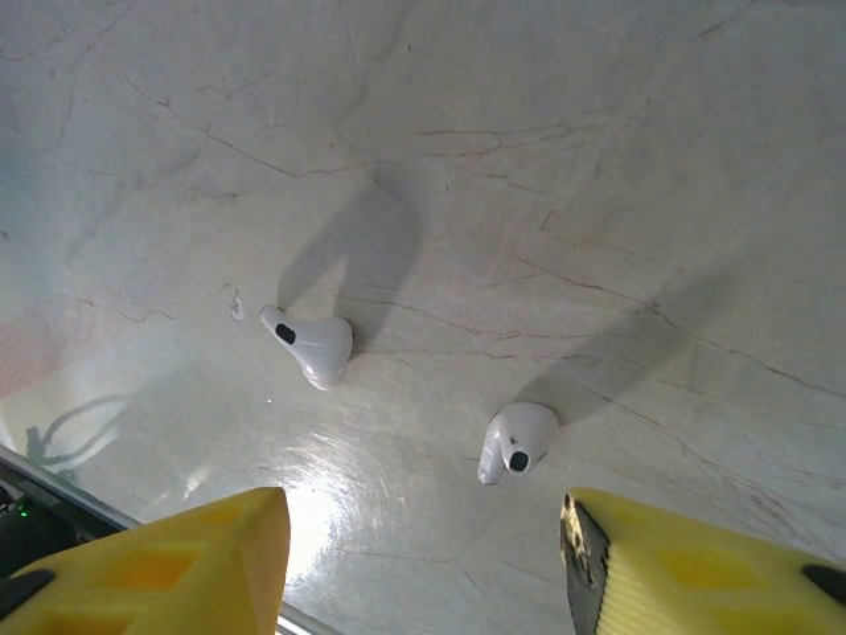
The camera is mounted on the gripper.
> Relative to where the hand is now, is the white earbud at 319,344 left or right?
left
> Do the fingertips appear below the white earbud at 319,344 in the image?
yes
